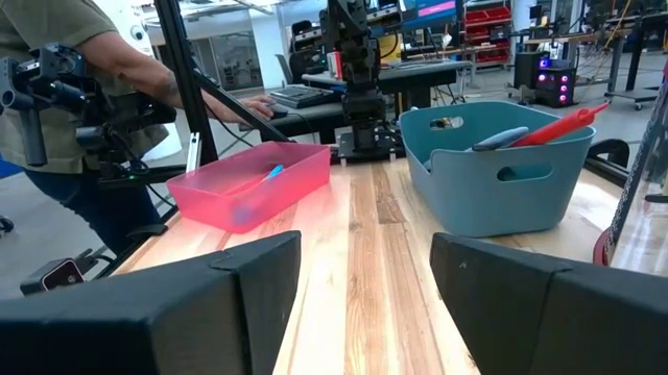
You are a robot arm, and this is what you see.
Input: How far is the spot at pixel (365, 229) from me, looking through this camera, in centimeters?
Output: ~48 cm
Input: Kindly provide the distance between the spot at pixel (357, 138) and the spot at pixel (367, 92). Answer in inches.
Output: ~4 in
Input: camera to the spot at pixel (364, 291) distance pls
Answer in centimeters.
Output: ~35 cm
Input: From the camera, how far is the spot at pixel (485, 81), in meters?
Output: ~4.53 m
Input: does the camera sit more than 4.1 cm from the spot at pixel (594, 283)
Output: yes
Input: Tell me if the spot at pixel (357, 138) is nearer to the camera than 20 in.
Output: no
